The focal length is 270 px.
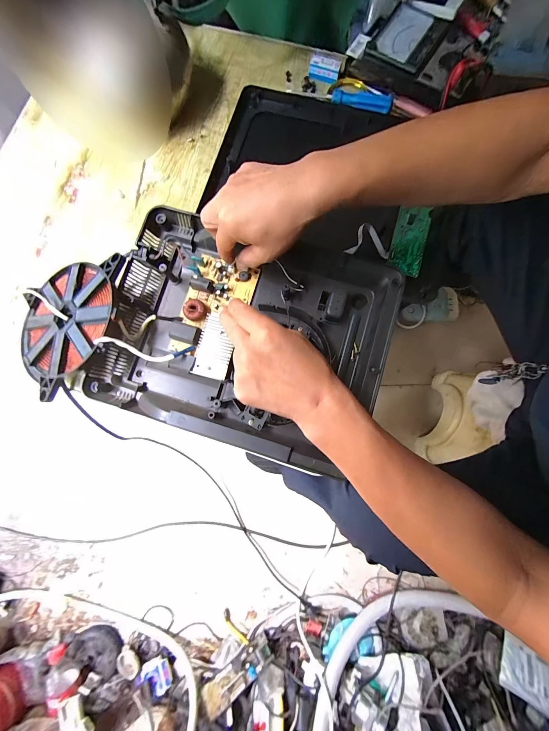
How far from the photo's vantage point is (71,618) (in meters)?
0.741

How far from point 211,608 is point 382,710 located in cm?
45.8

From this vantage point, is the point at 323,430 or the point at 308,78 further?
the point at 308,78

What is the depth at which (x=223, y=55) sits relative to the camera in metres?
0.465

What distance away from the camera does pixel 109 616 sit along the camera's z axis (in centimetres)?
73.4

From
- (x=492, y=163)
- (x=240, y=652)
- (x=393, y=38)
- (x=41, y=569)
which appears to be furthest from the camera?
(x=41, y=569)

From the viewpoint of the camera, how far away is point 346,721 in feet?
2.121

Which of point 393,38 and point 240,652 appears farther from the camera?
point 240,652

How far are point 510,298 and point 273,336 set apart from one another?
0.435 m

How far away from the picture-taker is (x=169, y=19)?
0.365 m

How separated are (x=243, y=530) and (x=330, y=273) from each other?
0.740 metres

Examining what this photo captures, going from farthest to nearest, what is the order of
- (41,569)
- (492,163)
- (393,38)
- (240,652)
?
1. (41,569)
2. (240,652)
3. (393,38)
4. (492,163)

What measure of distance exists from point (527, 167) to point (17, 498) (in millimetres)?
1275

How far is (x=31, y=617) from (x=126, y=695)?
32.6cm

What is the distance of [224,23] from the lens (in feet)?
1.545

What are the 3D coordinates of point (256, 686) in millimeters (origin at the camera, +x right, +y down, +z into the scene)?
(-44, 800, 670)

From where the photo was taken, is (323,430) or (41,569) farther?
(41,569)

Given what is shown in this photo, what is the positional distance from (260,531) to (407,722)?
0.502m

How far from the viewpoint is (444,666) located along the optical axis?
2.225ft

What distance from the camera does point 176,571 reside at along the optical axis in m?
0.765

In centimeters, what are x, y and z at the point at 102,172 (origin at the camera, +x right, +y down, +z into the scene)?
(-27.8, -31.3, 43.7)

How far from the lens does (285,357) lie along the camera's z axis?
0.789 feet

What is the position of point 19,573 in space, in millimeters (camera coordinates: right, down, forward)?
(-713, 583, 753)
